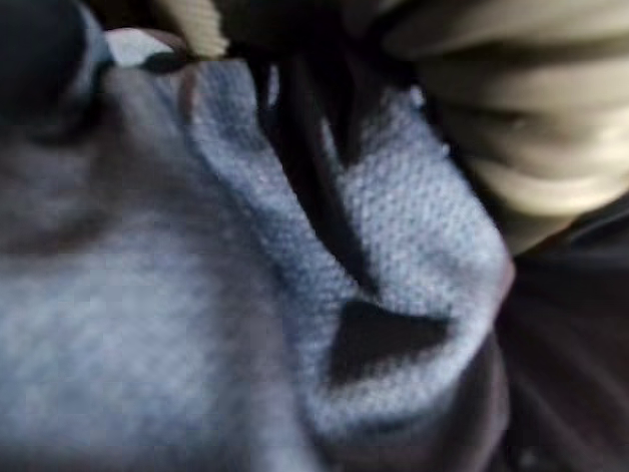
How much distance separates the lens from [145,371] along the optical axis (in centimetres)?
6.5

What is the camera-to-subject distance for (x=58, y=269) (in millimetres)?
65

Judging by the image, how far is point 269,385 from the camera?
61mm

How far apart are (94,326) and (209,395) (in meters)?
0.029

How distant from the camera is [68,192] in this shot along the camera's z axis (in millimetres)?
64

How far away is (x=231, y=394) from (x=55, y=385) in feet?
0.110

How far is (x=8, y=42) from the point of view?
0.230 feet

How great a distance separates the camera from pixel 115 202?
0.064 metres

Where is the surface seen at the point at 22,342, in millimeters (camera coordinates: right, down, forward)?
(-56, 21, 60)

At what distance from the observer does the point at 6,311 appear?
6.1 centimetres

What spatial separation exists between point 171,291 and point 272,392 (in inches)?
1.11

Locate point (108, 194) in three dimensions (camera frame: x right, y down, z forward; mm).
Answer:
(-41, -8, 65)

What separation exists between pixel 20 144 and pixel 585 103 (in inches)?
4.23

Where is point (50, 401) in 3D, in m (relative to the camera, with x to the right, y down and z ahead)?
(-0.050, 0.031, 0.058)

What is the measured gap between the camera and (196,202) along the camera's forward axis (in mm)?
67

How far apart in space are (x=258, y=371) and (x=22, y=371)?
4.4 centimetres

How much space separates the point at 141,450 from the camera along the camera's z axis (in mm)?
58
